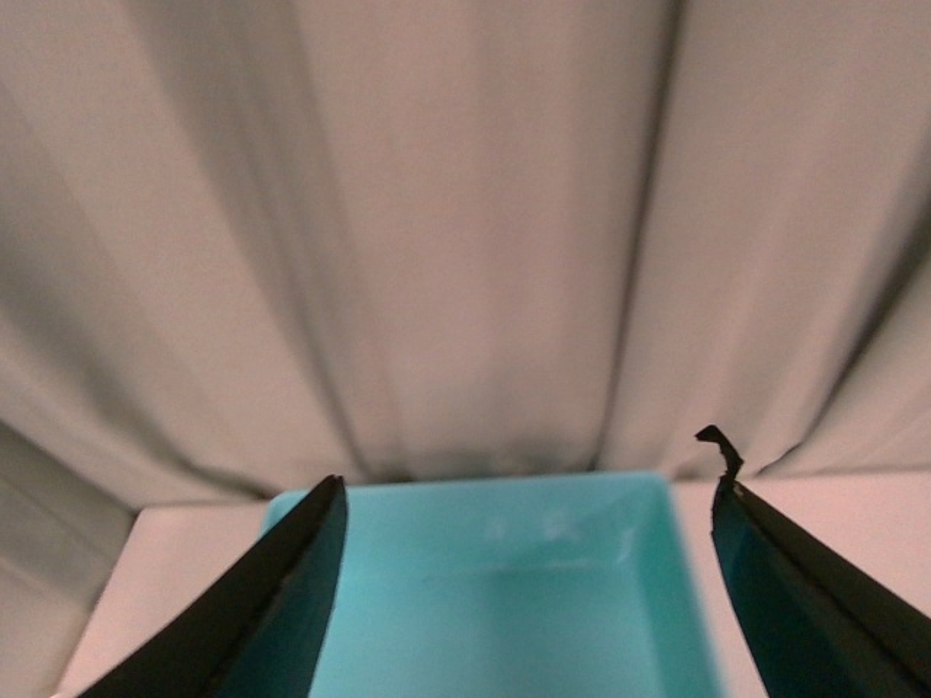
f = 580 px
Q1. Is the turquoise bin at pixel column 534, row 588 still farther away than 34 centimeters along the line the tool tip is pointing?
A1. No.

Q2. In this wrist-cam shot, is the turquoise bin right of the fingers?
A2. Yes.

Q3. Find how much the turquoise bin is above or below the end effector axis, per the wrist camera. No need to be exact.
A3. Down by 27 centimeters.

